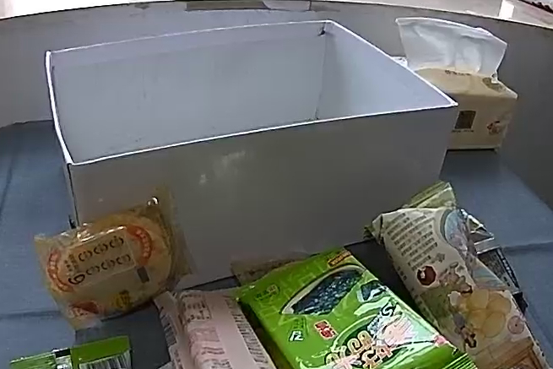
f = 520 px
Q: What width must the gripper clear to close on the small snack packet at (109,264) in centimeters?
A: 8.8 centimetres
Q: Kindly provide the distance between the small snack packet at (109,264) and the white box at (278,135). Use centimeters.
A: 13.0 centimetres
Q: Estimate how far from the lens the white box at (278,135) is. Use centimeters.
A: 31.7 centimetres
Q: Estimate the distance between the camera and the small snack packet at (109,264). Use centimeters.
A: 30.1 centimetres
